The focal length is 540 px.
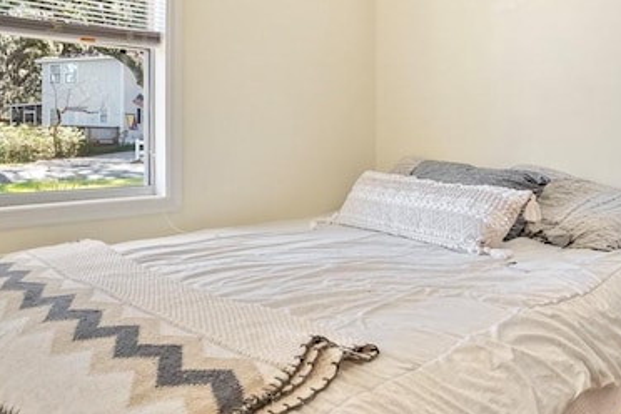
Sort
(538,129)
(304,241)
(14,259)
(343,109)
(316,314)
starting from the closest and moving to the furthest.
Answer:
(316,314) < (14,259) < (304,241) < (538,129) < (343,109)

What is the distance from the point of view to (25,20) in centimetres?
201

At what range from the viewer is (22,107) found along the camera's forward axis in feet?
6.90

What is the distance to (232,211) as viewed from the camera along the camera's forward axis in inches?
103

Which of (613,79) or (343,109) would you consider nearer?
(613,79)

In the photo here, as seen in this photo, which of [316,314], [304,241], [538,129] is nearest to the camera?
[316,314]

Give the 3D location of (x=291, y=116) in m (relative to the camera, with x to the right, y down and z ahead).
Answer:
(-0.09, -0.48, 2.78)

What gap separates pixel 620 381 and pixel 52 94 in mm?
2158

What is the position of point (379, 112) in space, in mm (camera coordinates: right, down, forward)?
(416, -564, 3153)

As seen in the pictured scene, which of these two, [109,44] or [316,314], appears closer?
[316,314]

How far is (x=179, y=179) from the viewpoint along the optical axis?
2.42 m

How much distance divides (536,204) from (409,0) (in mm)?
1441

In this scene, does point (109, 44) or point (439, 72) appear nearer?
point (109, 44)

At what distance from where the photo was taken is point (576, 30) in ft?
7.35

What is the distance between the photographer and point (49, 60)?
6.99ft

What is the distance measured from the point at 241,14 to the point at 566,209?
169cm

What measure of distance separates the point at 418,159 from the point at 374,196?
1.82 ft

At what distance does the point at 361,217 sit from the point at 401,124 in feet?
3.00

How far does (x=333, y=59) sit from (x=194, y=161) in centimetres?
100

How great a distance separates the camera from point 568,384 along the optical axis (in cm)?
112

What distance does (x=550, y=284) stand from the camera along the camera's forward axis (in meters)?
1.44

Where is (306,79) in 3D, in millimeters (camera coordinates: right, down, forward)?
(-18, -679, 2817)

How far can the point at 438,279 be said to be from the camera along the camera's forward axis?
152 centimetres
